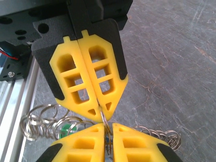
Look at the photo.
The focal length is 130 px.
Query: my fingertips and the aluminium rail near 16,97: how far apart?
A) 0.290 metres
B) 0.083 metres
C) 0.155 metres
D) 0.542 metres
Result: A
